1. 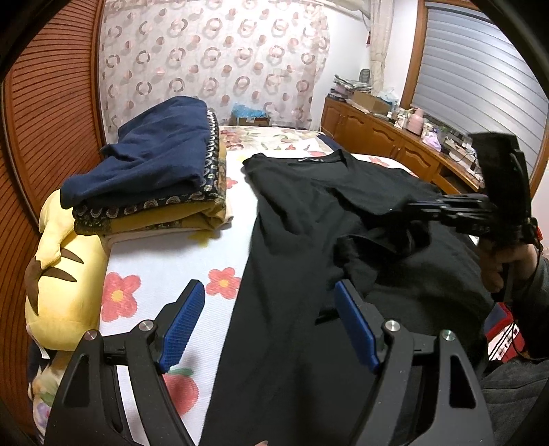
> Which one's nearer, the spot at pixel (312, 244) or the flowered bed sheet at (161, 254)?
flowered bed sheet at (161, 254)
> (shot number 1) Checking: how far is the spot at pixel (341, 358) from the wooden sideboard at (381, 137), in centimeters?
176.5
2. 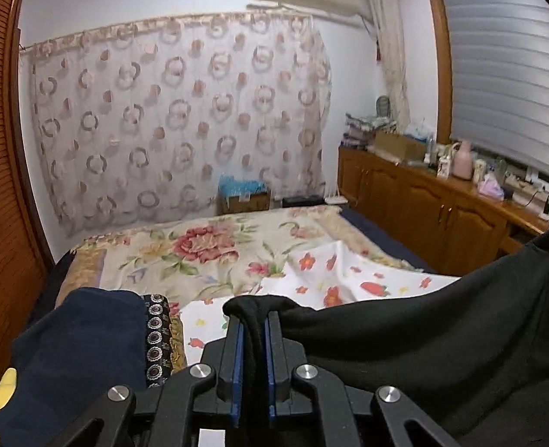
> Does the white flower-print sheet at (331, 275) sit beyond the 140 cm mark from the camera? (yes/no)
no
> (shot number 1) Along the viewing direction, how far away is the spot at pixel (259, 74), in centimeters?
160.0
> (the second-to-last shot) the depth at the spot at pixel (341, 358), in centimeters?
14.7
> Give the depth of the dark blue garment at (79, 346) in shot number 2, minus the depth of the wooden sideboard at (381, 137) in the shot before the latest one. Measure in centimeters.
-128.9
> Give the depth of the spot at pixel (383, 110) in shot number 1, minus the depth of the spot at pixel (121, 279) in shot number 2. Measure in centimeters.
67.4
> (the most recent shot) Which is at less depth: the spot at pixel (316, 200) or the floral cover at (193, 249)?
floral cover at (193, 249)
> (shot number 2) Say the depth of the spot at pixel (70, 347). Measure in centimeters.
13.2
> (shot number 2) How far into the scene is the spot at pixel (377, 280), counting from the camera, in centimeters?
63.0
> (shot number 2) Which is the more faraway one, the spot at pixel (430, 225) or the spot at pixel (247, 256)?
spot at pixel (430, 225)
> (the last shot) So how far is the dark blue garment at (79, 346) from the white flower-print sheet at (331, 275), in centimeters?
59.4
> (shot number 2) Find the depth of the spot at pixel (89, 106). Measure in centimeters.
136.3
